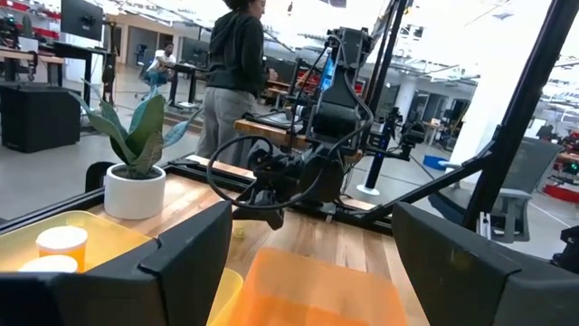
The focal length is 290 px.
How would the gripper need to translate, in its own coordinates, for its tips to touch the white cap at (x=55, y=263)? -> Left: 24.8 cm, down: 13.6 cm and forward: 14.2 cm
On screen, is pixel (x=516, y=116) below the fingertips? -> No
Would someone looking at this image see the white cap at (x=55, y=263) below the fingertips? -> Yes
